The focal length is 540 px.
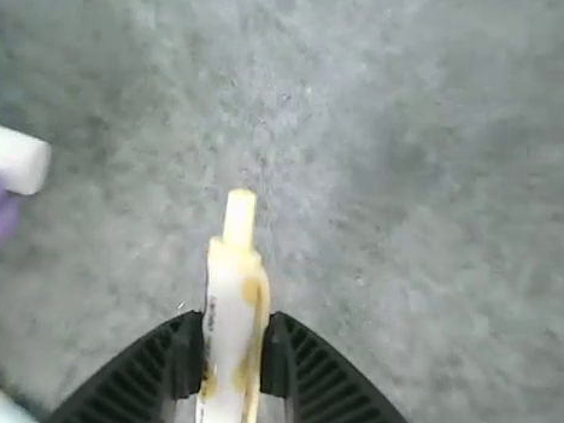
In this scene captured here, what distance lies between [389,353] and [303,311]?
0.039 meters

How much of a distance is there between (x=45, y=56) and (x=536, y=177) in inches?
7.27

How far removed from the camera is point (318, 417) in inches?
3.77

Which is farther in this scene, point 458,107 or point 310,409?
point 458,107

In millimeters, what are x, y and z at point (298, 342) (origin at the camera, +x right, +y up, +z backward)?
(4, -30, -123)

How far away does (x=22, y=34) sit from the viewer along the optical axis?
0.626 ft

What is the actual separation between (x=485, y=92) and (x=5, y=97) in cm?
17.2

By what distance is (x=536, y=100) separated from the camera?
205 millimetres

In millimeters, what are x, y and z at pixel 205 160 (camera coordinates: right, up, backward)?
(-28, 19, -202)

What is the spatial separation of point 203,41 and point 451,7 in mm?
88

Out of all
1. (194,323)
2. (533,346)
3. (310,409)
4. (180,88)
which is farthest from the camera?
(533,346)

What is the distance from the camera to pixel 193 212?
204mm

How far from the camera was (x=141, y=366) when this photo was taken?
0.106 metres

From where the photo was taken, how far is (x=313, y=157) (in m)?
0.203

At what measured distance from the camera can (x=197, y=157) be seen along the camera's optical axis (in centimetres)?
20.1

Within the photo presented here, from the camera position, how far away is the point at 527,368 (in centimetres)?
22.1

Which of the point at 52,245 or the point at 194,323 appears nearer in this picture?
the point at 194,323
